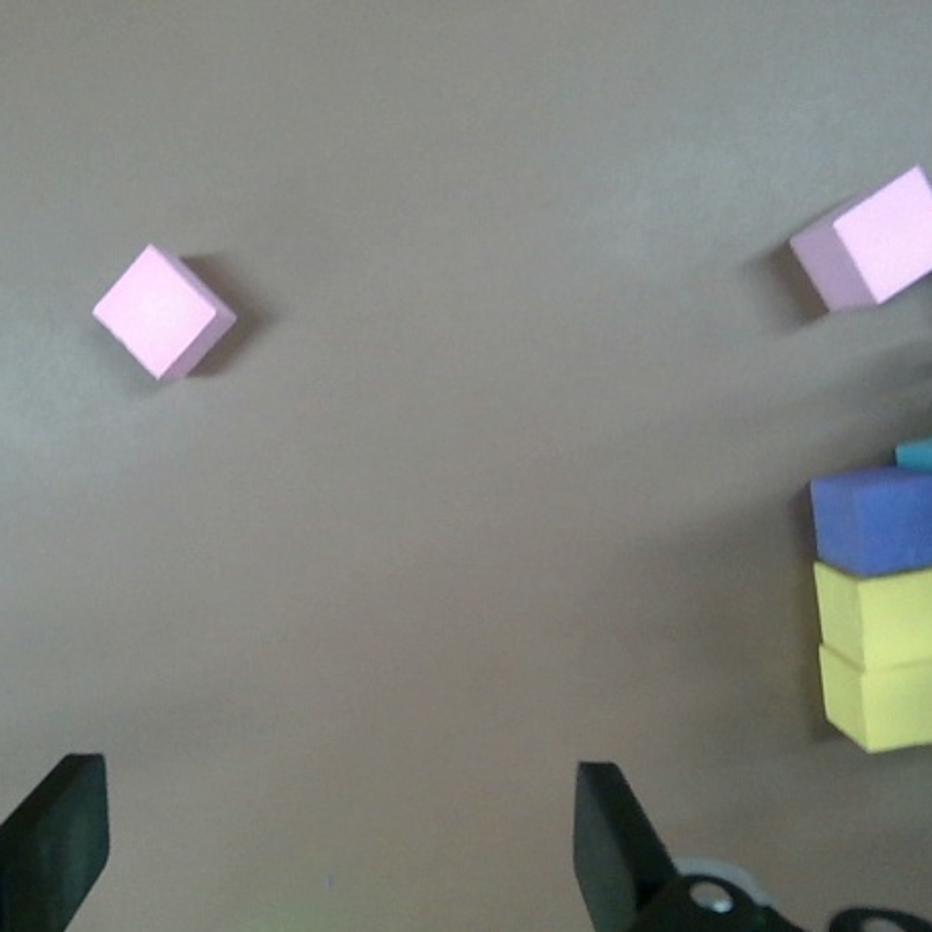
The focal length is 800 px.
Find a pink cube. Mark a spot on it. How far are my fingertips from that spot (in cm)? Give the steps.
Where the fingertips would meet: pixel (342, 802), depth ~ 16.4 cm
Pink cube: pixel (875, 245), depth ~ 48.9 cm
Forward = object depth - fingertip depth = 48.9 - 16.4 = 32.5 cm
Right of the fingertips ~ 31.0 cm
Down from the fingertips ~ -22.1 cm
Total distance = sqrt(forward**2 + right**2 + down**2) = sqrt(32.5**2 + 31.0**2 + (-22.1)**2) = 50.1 cm
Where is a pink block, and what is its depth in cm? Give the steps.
Position in the image: (161, 308)
Edge pixels: (129, 348), (197, 279)
Size in the image = sqrt((197 - 129)**2 + (348 - 279)**2) = 97 px
Actual size ~ 6.3 cm
Distance from the camera = focal length * actual size / size in the image = 800 * 6.3 / 97 = 52.0 cm
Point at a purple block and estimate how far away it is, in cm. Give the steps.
Position in the image: (881, 522)
Edge pixels: (874, 468), (887, 574)
Size in the image = sqrt((887 - 874)**2 + (574 - 468)**2) = 107 px
Actual size ~ 7.3 cm
Distance from the camera = focal length * actual size / size in the image = 800 * 7.3 / 107 = 54.6 cm
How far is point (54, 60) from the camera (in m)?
0.553
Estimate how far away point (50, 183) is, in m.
0.567
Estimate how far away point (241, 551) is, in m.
0.603
